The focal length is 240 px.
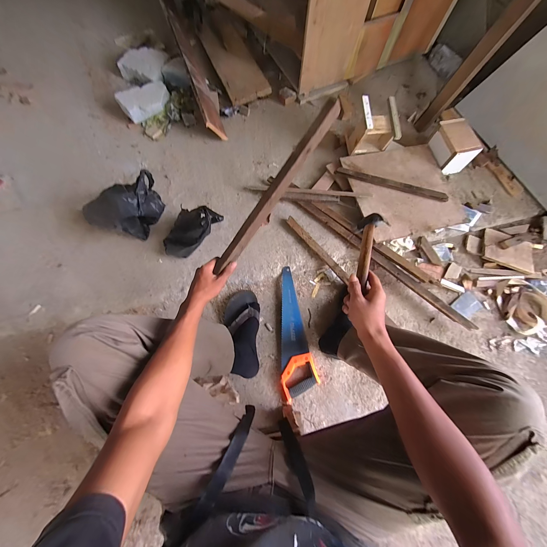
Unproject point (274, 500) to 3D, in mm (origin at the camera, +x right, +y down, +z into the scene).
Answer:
(2, 350, 364)

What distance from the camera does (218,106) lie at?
1.09m

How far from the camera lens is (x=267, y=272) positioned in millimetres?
863

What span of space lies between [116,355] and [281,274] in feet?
1.87

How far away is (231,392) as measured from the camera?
75.7 centimetres

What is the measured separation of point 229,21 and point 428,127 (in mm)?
1122

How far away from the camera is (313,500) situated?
0.36m

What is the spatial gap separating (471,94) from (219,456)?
62.67 inches

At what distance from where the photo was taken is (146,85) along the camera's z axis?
1019 mm

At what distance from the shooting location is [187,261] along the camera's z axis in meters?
0.86

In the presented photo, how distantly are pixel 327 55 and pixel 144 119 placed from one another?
2.691ft

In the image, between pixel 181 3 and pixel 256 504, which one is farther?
pixel 181 3

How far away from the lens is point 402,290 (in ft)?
2.86

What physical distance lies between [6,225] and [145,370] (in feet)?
3.35

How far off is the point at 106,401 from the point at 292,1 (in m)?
1.81

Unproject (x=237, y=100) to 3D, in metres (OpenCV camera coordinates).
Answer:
(-0.159, -0.761, 1.040)

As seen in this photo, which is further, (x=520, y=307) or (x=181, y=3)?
(x=181, y=3)

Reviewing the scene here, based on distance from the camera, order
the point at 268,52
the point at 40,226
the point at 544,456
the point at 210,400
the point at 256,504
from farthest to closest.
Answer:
the point at 268,52
the point at 40,226
the point at 544,456
the point at 210,400
the point at 256,504

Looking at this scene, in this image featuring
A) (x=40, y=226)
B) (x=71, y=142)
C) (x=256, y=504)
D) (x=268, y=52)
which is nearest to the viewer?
(x=256, y=504)

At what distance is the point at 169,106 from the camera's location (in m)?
1.02

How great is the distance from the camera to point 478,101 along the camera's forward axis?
1029 mm

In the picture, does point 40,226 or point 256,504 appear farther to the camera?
point 40,226

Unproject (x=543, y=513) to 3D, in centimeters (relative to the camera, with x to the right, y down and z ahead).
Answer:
(78.9, 70.0, 68.9)
